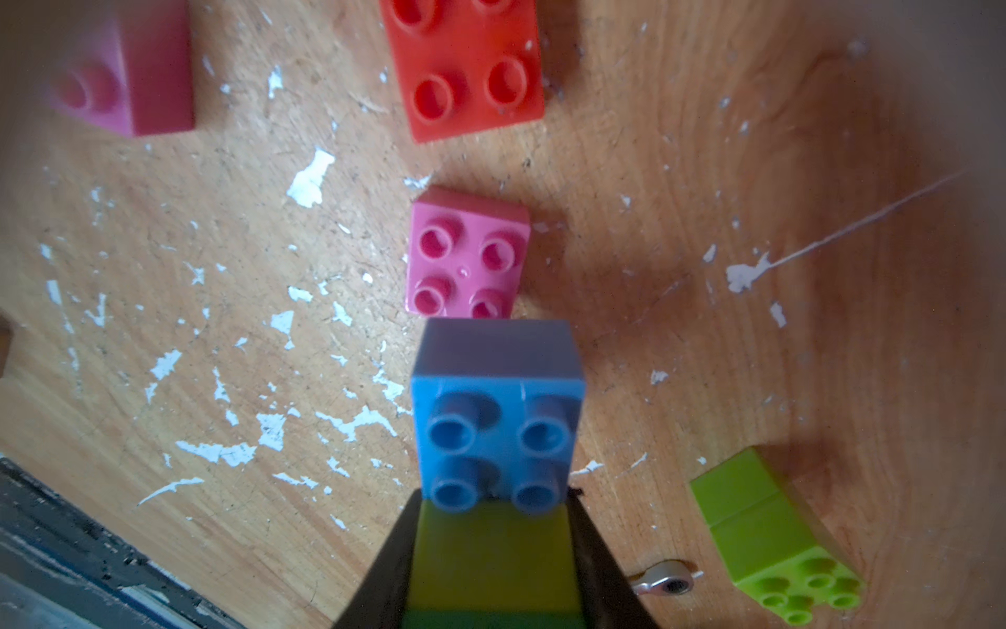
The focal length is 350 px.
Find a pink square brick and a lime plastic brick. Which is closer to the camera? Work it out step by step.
Pink square brick: at (469, 237), depth ≈ 9.3 cm
Lime plastic brick: at (490, 555), depth ≈ 6.9 cm
Depths: 6.9 < 9.3
Answer: lime plastic brick
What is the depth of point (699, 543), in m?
0.177
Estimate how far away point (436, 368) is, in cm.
6.8
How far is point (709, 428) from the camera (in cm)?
14.3
